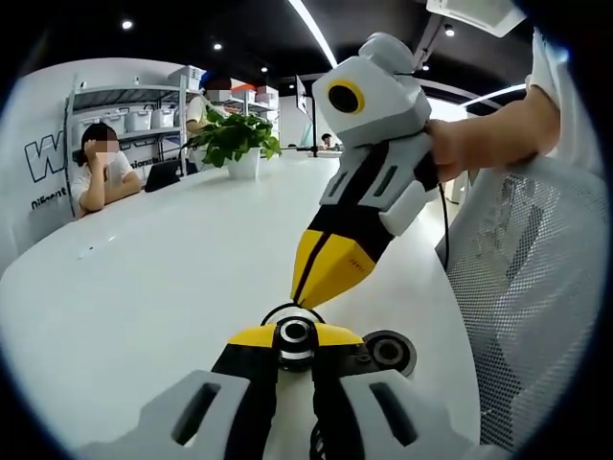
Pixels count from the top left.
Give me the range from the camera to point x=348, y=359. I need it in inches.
2.7 in
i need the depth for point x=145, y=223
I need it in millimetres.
357 mm
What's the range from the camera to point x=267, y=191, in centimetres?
57.0 cm
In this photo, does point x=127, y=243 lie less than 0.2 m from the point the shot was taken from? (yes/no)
No
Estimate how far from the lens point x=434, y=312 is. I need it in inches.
5.9 in
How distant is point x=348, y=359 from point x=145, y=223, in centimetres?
47.7 cm
